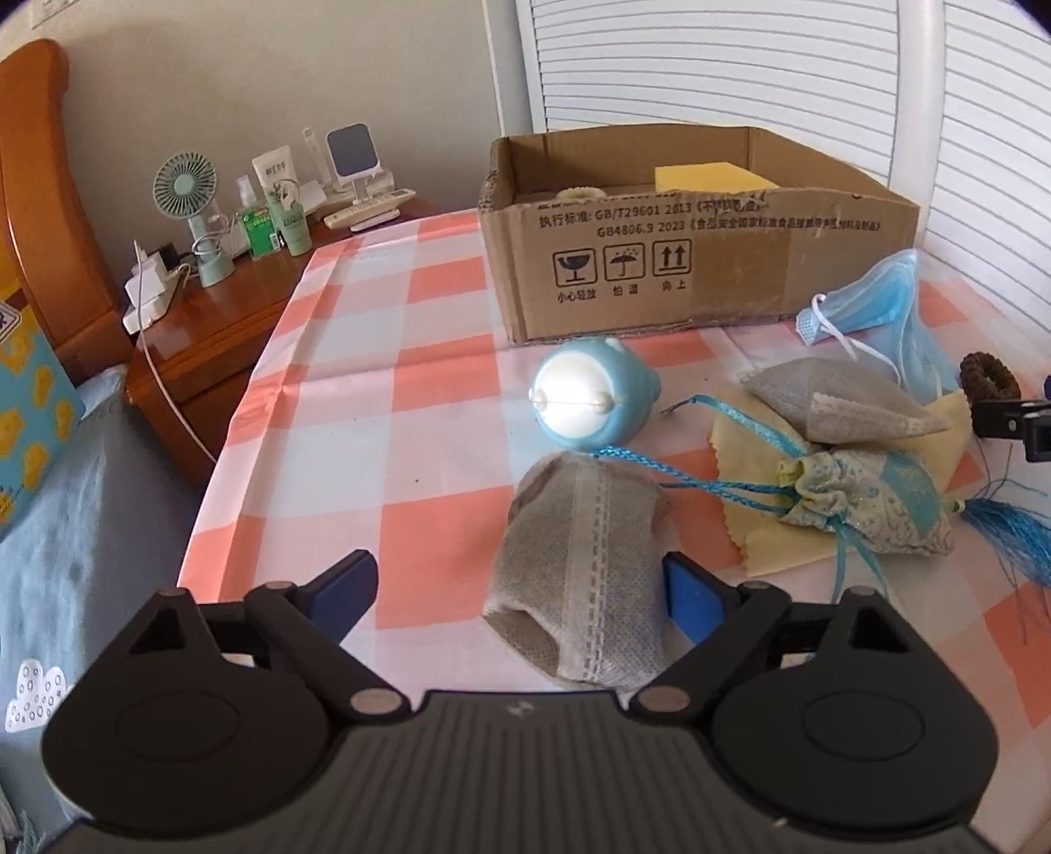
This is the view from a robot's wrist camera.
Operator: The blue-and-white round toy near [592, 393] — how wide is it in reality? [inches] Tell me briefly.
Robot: Maybe 1.7 inches.
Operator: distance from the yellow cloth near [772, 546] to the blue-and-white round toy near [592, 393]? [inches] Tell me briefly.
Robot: It's about 3.3 inches.
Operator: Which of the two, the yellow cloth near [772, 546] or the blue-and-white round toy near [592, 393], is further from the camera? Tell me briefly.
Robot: It's the blue-and-white round toy.
